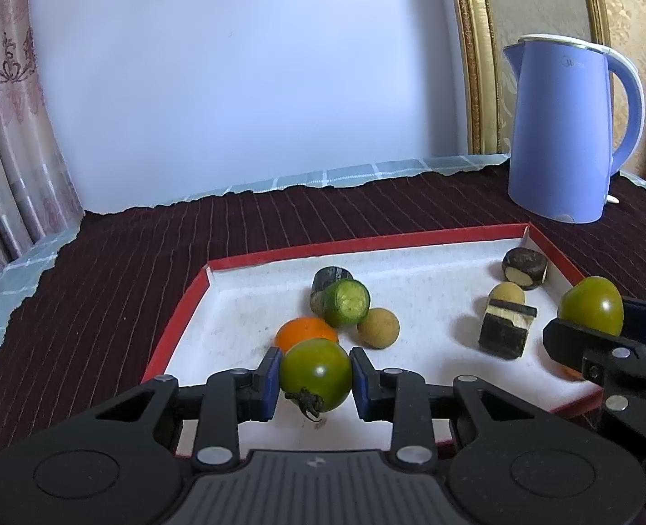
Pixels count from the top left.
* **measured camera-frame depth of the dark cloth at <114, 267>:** 0.416 metres
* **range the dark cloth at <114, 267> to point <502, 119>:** 0.794 metres
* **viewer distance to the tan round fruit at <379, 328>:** 0.225 metres
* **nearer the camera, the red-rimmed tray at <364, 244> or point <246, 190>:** the red-rimmed tray at <364, 244>
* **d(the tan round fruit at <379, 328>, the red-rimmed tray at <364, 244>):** 0.097 metres
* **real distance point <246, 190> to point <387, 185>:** 0.232 metres
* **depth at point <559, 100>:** 0.296 metres
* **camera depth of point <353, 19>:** 0.648 metres
